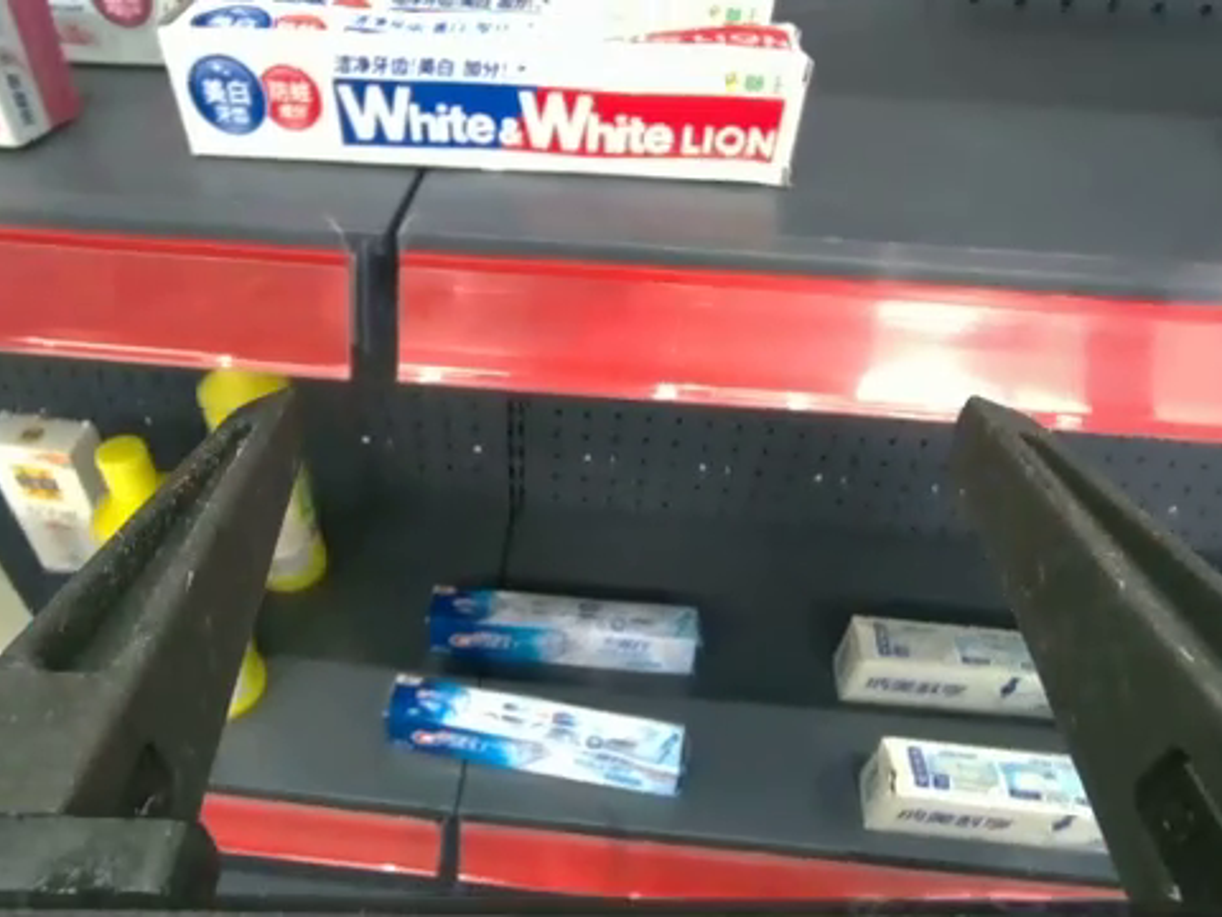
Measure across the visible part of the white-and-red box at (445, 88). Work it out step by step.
Actual size: about 21.3 cm
Edges: (172, 75), (802, 106)
Size in pixels = sqrt((802 - 172)^2 + (106 - 75)^2) = 631 px
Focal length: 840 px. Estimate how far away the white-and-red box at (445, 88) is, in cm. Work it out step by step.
Depth = focal length * actual size / size in pixels = 840 * 21.3 / 631 = 28.4 cm
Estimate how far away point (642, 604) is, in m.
0.63
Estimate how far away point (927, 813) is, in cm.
52.2
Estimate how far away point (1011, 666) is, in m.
0.58
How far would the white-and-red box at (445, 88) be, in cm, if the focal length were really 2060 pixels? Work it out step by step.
Depth = focal length * actual size / size in pixels = 2060 * 21.3 / 631 = 69.5 cm
